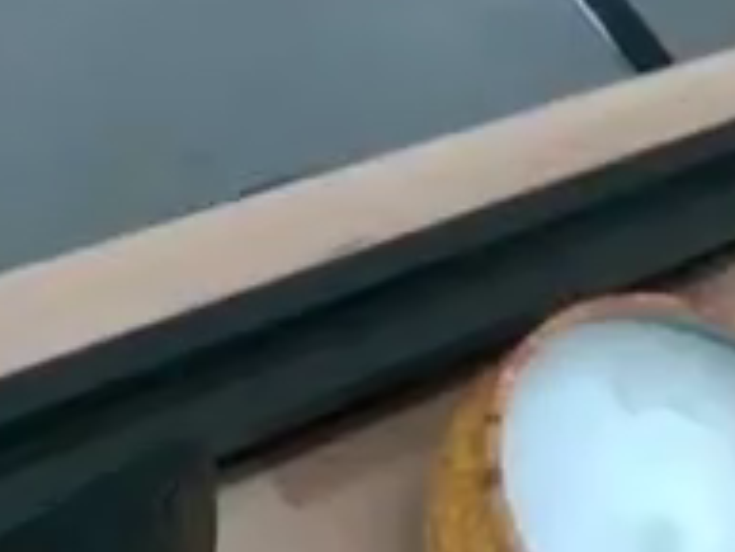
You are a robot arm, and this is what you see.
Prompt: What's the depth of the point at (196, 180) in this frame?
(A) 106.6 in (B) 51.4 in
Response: (B)

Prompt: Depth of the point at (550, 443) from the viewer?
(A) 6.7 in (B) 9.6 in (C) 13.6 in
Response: (A)

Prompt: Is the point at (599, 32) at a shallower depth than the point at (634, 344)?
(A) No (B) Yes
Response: (A)

